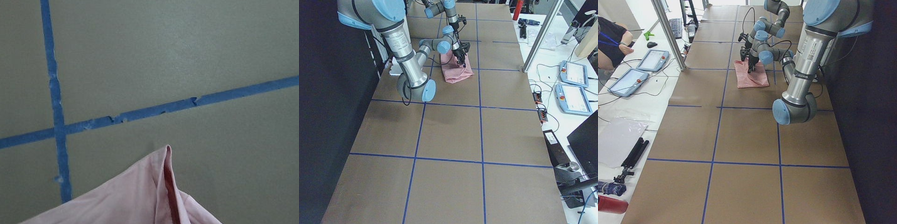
(1) What's the range from the camera to the hem at x=169, y=189 (centimeters)? A rough figure will do. Leave out the unit.
Solution: 24
(2) How much distance separates the camera from the spot at pixel x=134, y=141 (centimeters)? A rough figure will do. Leave out the unit.
Solution: 26
(3) Is the distance from the camera to the spot at pixel x=223, y=189 greater than the distance to the spot at pixel x=150, y=27?
Solution: Nope
